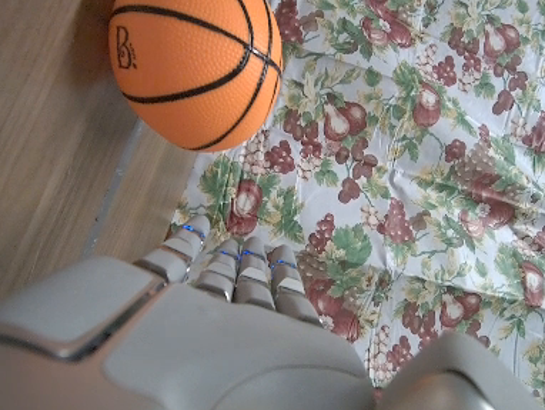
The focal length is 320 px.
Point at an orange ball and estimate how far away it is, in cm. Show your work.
Location: (194, 39)
Endpoints: (110, 55), (280, 55)
Apparent size = 280 - 110 = 170 px
True size: about 9.9 cm
Depth = focal length * true size / apparent size = 320 * 9.9 / 170 = 18.6 cm
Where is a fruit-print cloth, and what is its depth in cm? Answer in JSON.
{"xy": [420, 169], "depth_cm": 64.5}
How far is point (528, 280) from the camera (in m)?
0.652
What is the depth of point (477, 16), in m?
0.685
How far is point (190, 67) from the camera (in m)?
0.177
